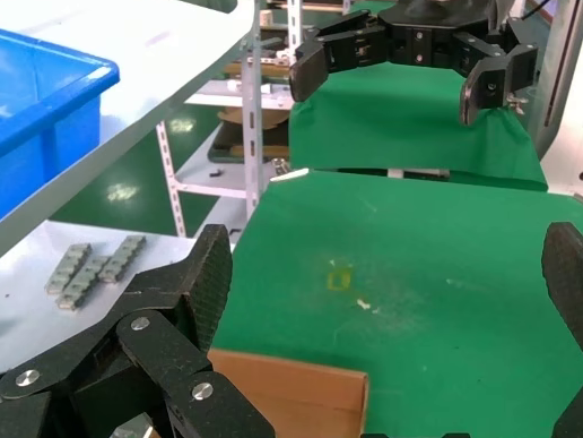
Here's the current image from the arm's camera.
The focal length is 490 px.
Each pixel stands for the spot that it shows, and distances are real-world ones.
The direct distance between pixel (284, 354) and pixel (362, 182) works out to 39.2 cm.
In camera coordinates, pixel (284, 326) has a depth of 61.1 cm.
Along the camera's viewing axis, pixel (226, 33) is 65.8 cm out.
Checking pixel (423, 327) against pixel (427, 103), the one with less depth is pixel (423, 327).
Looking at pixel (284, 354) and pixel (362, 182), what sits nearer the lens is pixel (284, 354).
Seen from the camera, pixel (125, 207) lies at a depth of 231.8 cm.
